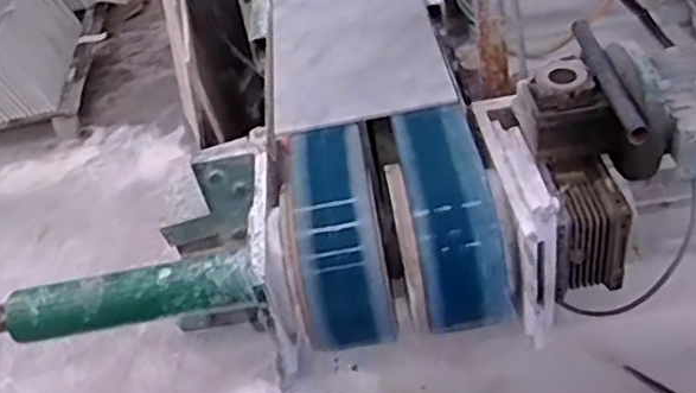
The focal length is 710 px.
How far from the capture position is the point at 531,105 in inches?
39.71

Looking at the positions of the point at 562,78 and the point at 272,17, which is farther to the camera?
the point at 272,17

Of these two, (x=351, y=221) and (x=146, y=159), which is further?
(x=146, y=159)

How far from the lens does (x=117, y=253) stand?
197.3 cm

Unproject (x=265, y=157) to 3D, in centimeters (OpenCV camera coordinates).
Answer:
(-13.7, -6.5, 117.3)

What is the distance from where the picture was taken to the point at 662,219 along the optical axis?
180.9cm

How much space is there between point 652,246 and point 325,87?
1.071 m

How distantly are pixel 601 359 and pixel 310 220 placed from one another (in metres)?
0.873

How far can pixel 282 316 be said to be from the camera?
1.030 metres

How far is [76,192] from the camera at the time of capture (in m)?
2.336

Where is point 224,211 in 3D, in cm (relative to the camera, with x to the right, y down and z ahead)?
(-21.7, 2.7, 125.2)

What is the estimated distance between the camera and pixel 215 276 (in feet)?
3.594

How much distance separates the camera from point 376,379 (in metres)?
1.677

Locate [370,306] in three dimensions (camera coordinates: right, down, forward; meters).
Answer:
(0.032, 0.156, 1.011)

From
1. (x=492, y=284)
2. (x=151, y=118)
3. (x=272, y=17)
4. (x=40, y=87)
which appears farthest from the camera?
(x=151, y=118)

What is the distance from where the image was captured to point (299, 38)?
137.7cm

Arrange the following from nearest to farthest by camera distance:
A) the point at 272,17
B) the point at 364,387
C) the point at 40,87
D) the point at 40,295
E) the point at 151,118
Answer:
1. the point at 40,295
2. the point at 272,17
3. the point at 364,387
4. the point at 40,87
5. the point at 151,118

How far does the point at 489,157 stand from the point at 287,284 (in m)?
0.371

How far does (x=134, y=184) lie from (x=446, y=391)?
1.296m

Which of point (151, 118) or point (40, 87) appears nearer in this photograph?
point (40, 87)

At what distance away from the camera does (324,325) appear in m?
1.017

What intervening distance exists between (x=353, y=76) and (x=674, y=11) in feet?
5.785

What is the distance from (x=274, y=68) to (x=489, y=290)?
58.5cm
